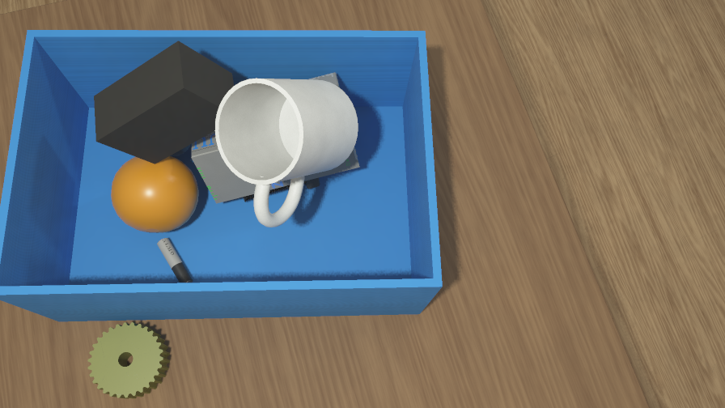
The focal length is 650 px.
- Please compute the straight-line distance between the mug seen at x=273, y=136 and the battery seen at x=174, y=261. (Unit: m) Number only.
= 0.144
- Depth of the mug seen at x=273, y=136 from the viewer, in m? Number only.
= 0.495
- Where along the depth axis is the battery seen at x=174, y=261, counting from the camera, in m? Number only.
= 0.548
- If I'm looking through this camera, how far away is the block seen at x=162, y=104, in m? Number only.
= 0.447
- Camera-to-spot at pixel x=324, y=311 range, in m? Number only.
= 0.528
- how far past the spot at pixel x=351, y=391 is the spot at pixel x=718, y=154, depth-wise
(Unit: m) Number only.
= 0.813
- the depth at the gear seen at x=116, y=358, in m? Number only.
= 0.512
